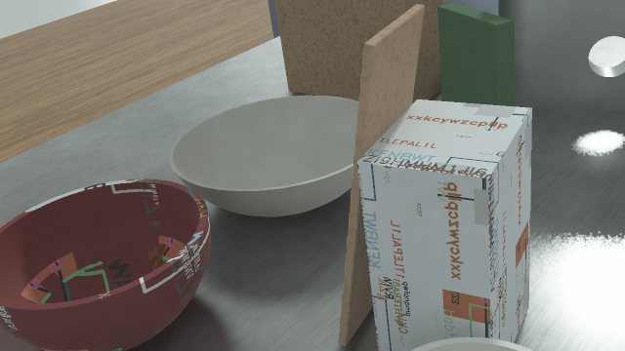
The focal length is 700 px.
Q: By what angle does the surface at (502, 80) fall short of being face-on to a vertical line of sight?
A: 90°
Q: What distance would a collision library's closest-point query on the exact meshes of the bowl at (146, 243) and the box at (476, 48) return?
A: 0.251 m
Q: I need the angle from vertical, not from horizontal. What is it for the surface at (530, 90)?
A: 0°
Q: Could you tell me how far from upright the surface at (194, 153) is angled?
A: 31°
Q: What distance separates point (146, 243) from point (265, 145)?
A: 0.157 m
